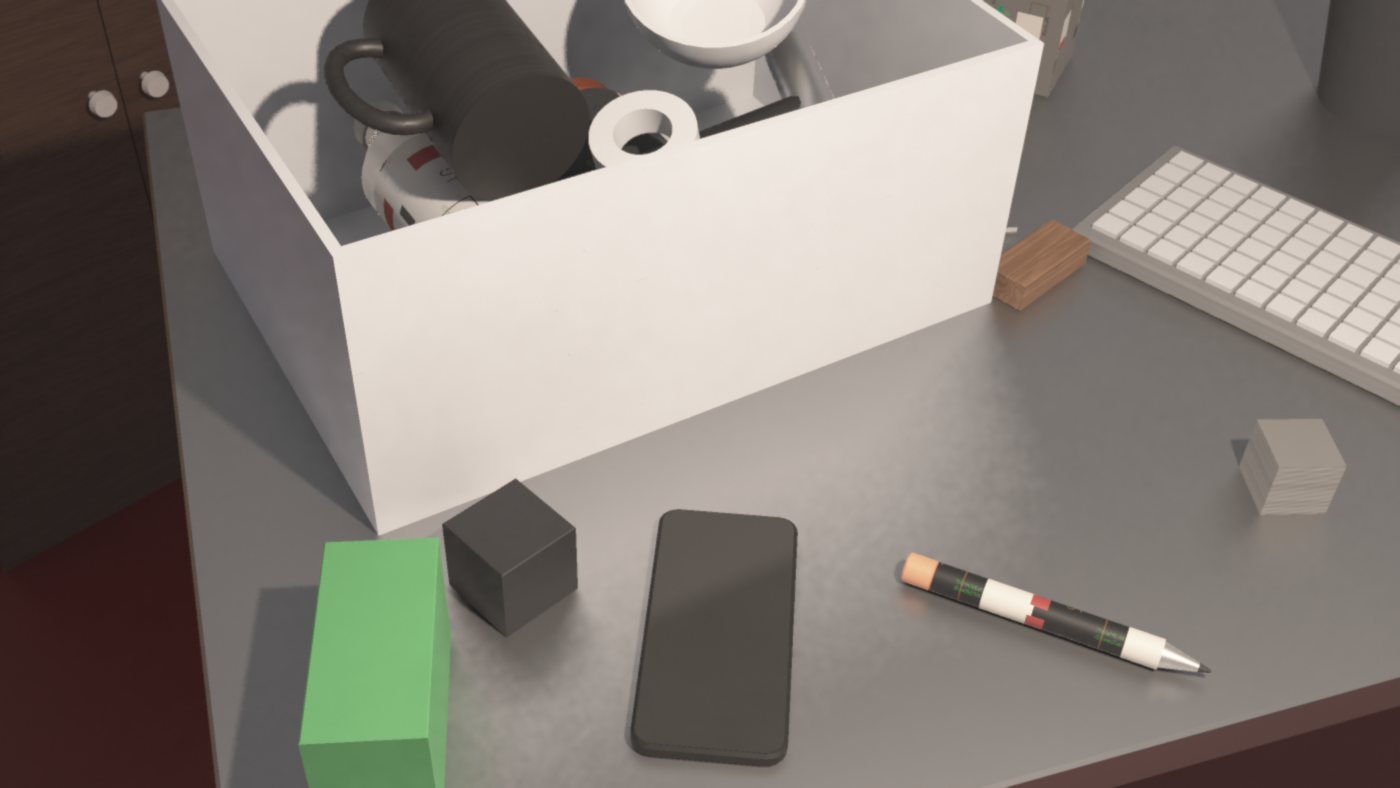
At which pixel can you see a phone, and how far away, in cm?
[718, 640], 69.5 cm

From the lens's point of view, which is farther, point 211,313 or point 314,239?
point 211,313

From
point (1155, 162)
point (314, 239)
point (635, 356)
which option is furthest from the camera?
point (1155, 162)

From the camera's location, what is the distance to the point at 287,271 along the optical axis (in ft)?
2.390

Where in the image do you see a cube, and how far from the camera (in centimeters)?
[1292, 466], 75.3 centimeters

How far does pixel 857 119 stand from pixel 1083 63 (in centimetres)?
42.4

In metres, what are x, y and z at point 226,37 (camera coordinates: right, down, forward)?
(-0.255, -0.192, 0.826)

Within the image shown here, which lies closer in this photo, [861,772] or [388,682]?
[388,682]

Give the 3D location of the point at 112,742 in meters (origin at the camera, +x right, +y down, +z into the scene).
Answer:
(-0.644, 0.382, 1.678)

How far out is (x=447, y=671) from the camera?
2.221 ft

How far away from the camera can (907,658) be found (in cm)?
70.1

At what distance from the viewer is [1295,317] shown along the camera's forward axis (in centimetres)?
87.1

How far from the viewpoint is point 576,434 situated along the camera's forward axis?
30.58 inches

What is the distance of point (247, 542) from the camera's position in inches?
29.15

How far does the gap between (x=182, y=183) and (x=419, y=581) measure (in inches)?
17.18

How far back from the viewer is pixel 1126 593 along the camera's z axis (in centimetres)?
73.4

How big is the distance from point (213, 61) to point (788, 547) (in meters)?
0.365

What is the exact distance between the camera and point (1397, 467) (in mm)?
804

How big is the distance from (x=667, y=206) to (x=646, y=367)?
0.096 meters
